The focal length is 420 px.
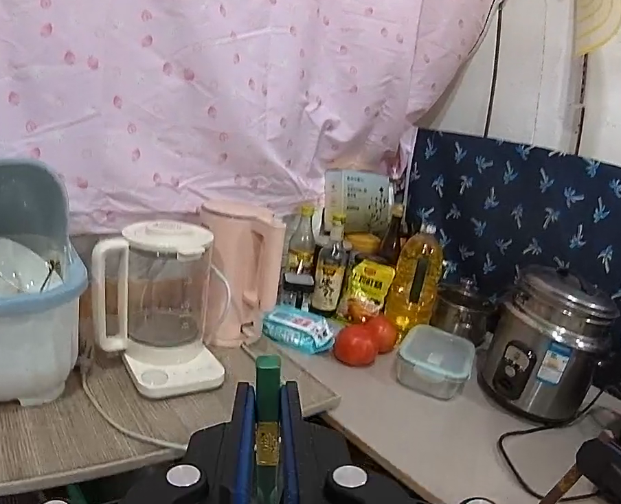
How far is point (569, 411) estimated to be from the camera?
682 mm

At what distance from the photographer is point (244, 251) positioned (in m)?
0.689

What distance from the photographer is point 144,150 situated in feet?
2.328

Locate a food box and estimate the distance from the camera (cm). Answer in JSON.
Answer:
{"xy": [435, 360], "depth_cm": 74.9}

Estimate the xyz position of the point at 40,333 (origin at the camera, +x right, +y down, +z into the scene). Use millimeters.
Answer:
(-315, 92, 415)

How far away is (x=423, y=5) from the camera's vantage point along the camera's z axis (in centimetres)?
96.9

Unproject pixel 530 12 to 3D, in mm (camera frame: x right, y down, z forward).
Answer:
(653, -701, 963)

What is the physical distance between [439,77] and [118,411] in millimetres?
1129

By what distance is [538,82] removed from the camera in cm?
99.0

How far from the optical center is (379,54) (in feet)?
3.190

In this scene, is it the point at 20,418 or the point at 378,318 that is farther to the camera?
the point at 378,318

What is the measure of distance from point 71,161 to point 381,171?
85.2cm

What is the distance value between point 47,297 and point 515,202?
1019mm

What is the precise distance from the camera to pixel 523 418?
702mm

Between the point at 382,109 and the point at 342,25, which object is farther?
the point at 382,109

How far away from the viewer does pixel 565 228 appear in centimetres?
88.0

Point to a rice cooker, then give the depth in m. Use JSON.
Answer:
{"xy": [548, 347], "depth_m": 0.656}

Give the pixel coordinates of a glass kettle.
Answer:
(163, 305)

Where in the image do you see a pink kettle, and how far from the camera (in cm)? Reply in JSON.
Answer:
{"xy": [246, 264], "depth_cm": 69.5}

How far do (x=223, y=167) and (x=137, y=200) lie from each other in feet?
0.646

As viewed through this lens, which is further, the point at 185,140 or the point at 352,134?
the point at 352,134

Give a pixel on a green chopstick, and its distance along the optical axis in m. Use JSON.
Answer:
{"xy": [268, 477], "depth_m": 0.108}
